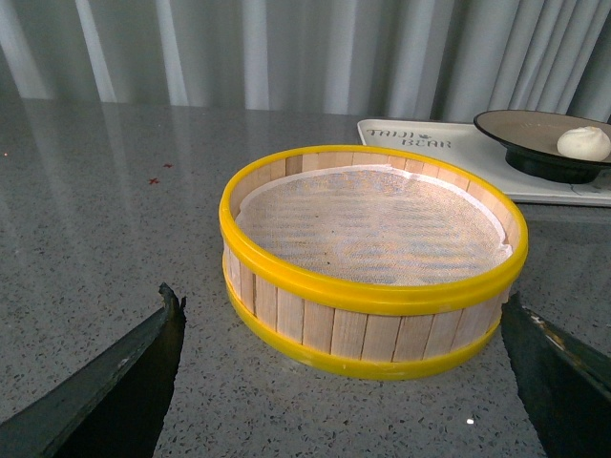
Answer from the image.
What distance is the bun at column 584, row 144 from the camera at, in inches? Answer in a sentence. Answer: That's 18.1 in.
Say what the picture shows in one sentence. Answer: The picture shows a round wooden-sided container with yellow rims in front of a gripper, with a dark dish holding a pale bun-like object on a white tray behind it.
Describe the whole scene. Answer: A large round container with wooden slat sides and yellow rims sits on a dark speckled surface, with dark gripper fingers at the lower left and right. Behind it on the right, a pale bun-like object rests on a dark round dish, which sits on a white tray or board. Grey curtain-like folds fill the background.
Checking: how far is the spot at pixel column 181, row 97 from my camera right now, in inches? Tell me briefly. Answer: Roughly 28.4 in.
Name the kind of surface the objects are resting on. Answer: They are on a dark grey, speckled surface.
